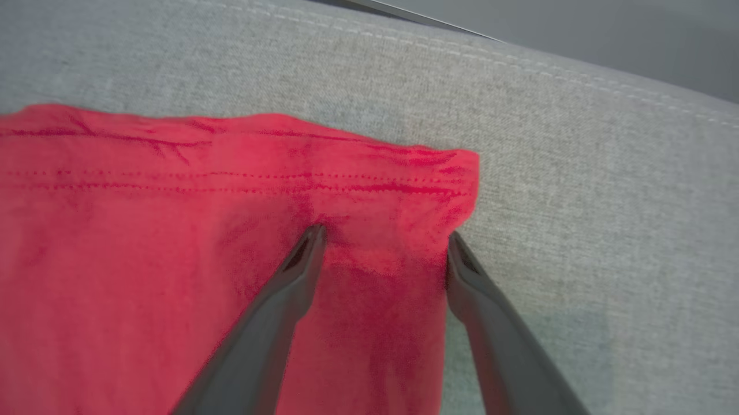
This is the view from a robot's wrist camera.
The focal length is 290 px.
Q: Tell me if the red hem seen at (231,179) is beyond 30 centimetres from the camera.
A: no
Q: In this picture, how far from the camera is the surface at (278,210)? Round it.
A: 11 centimetres
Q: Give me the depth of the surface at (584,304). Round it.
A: 11 centimetres
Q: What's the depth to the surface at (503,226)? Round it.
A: 11 centimetres
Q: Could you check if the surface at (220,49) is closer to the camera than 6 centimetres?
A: no
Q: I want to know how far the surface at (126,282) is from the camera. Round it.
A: 10 centimetres
